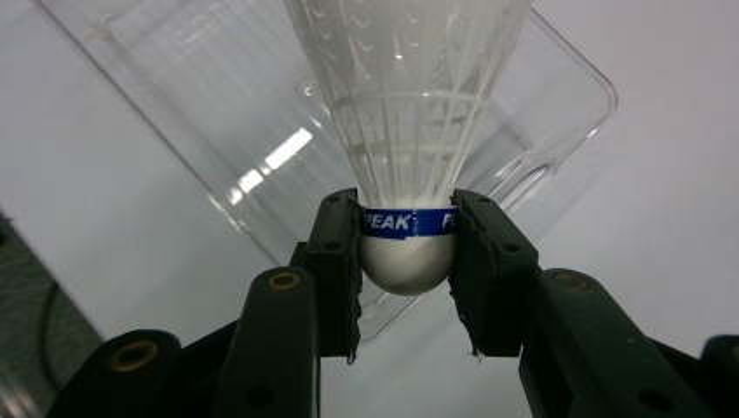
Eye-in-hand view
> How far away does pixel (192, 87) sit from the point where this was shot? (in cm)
Approximately 23.6 centimetres.
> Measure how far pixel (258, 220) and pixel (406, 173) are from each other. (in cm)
Straight line: 17.0 centimetres.
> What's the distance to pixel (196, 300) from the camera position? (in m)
About 0.220 metres.
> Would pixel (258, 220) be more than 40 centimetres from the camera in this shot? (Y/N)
N
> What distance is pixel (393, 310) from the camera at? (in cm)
Somewhere near 22.1 centimetres.
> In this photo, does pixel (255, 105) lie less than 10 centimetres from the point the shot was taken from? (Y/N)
N
